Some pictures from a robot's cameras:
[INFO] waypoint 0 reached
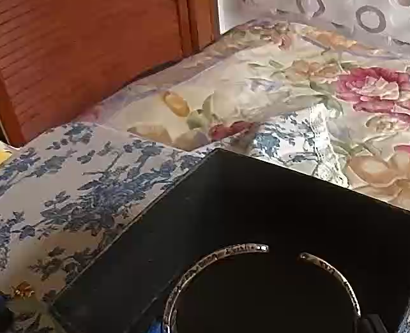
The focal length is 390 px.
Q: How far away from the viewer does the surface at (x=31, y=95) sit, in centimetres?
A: Close to 90.5 centimeters.
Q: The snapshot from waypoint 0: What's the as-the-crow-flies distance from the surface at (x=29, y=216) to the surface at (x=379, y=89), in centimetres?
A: I get 96.1 centimeters.
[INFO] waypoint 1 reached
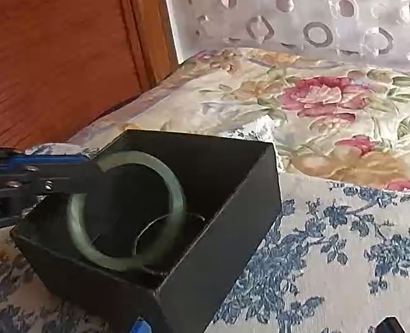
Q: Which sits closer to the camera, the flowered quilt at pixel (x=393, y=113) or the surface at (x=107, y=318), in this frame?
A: It's the surface at (x=107, y=318).
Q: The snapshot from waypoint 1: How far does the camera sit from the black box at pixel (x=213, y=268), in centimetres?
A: It's about 20.1 centimeters away.
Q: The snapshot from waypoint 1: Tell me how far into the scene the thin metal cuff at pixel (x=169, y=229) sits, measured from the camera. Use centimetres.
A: Approximately 23.8 centimeters.
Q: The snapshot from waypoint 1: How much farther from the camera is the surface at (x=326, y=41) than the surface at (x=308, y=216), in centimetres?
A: The surface at (x=326, y=41) sits 171.2 centimeters further back.
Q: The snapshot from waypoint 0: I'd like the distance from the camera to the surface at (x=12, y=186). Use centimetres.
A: About 33.8 centimeters from the camera.
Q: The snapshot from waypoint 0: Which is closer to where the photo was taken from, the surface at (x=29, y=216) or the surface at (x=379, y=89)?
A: The surface at (x=29, y=216) is in front.
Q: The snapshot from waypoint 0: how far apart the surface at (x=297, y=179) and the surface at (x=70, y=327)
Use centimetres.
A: Somewhere around 12.7 centimeters.
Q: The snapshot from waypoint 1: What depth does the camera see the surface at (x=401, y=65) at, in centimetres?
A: Looks like 182.8 centimeters.
